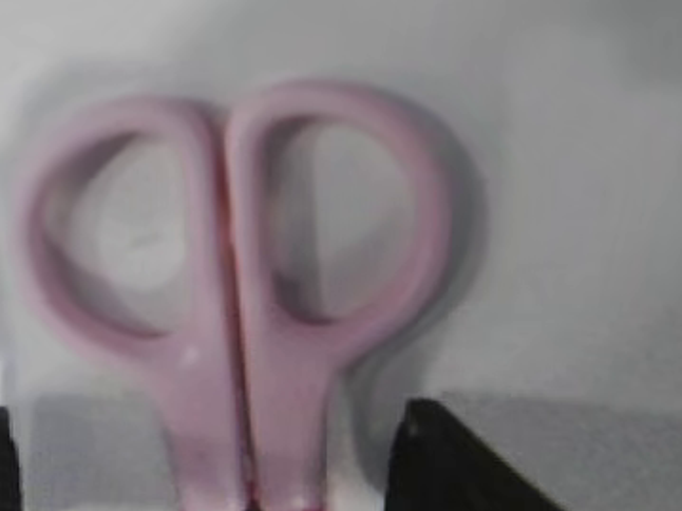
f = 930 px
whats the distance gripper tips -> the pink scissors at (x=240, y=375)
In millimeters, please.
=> 9 mm
